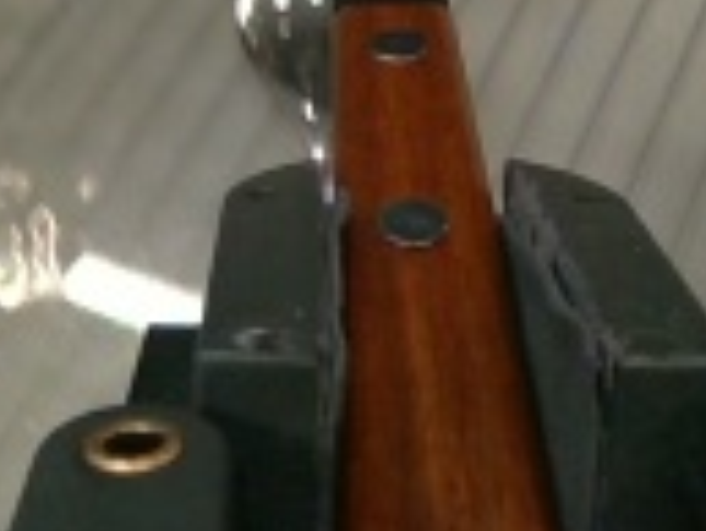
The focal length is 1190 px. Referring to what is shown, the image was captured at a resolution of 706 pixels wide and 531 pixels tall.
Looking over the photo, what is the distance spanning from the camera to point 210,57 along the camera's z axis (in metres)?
0.215

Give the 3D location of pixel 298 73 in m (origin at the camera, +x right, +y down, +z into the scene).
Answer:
(-0.010, -0.035, 0.212)

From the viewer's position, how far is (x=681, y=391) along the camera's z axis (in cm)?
7.1

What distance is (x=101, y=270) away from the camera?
7.80 inches

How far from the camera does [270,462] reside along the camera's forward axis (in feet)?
0.237

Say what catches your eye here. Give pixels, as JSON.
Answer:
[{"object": "wooden-handled knife", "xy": [396, 101]}]

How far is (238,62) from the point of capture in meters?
0.215

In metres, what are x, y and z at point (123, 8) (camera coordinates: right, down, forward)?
(-0.044, -0.049, 0.220)

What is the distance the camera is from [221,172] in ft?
0.676

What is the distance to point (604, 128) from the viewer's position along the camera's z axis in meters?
0.210

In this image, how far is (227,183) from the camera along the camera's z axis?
0.673 ft
